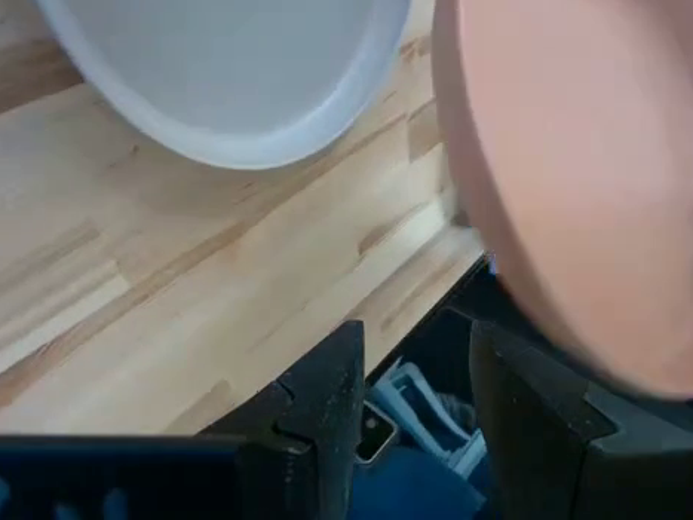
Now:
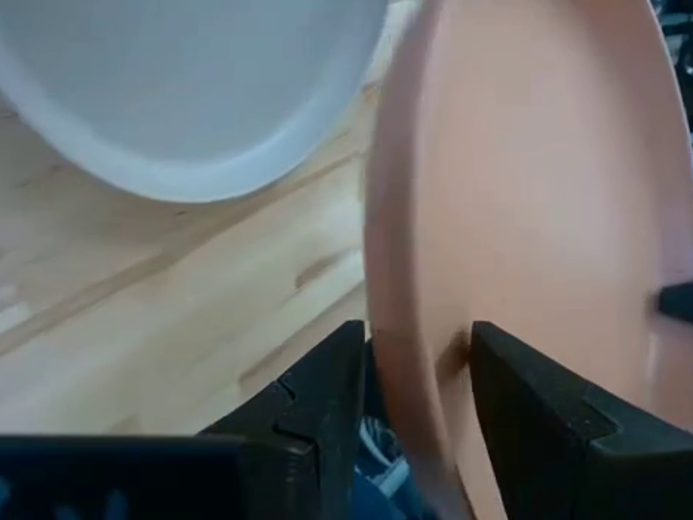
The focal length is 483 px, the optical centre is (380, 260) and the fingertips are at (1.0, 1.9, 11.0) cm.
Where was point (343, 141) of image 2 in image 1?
[389, 104]
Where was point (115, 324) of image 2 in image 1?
[201, 293]
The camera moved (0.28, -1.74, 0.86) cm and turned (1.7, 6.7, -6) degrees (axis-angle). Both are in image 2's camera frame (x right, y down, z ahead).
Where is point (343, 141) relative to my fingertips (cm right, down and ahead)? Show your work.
In image 1: (389, 104)
Lens distortion: small
Corrected for the turn = (389, 104) rotated by (-1.7, -6.7, 6) degrees = (348, 118)
Shift in y = 118 − 141 = -23 px
Pixels from centre = 118 − 260 = -142 px
Depth = (focal length × move down − pixels from centre × move ahead) / shift = (483 × (-1.74) − (-142) × 0.86) / (-23) = (-840.42 − (-122.12)) / (-23) = -718.3 / (-23) = 31.2 cm
Right of the camera = (x − centre x) × depth / focal length = (343 − 380) × 31.2 / 483 = -2.4 cm
Down from the camera = (y − centre y) × depth / focal length = (141 − 260) × 31.2 / 483 = -7.7 cm
From the fingertips = (right, down, depth) − fingertips = (-2.4, -7.7, 31.2) − (1.0, 1.9, 11.0) = (-3.4, -9.6, 20.2) cm
Would closing now pinch that exact spot? no
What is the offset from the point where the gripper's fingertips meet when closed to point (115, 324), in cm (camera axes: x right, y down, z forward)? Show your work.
In image 1: (201, 293)
Lens distortion: small
Corrected for the turn = (201, 293) rotated by (-1.7, -6.7, 6) degrees = (130, 287)
Shift in y = 287 − 324 = -37 px
Pixels from centre = 287 − 260 = 27 px
Depth = (focal length × move down − pixels from centre × move ahead) / shift = (483 × (-1.74) − 27 × 0.86) / (-37) = (-840.42 − 23.22) / (-37) = -863.64 / (-37) = 23.3 cm
Right of the camera = (x − centre x) × depth / focal length = (115 − 380) × 23.3 / 483 = -12.8 cm
Down from the camera = (y − centre y) × depth / focal length = (324 − 260) × 23.3 / 483 = 3.1 cm
From the fingertips = (right, down, depth) − fingertips = (-12.8, 3.1, 23.3) − (1.0, 1.9, 11.0) = (-13.8, 1.2, 12.3) cm
Would closing now pinch that exact spot? no
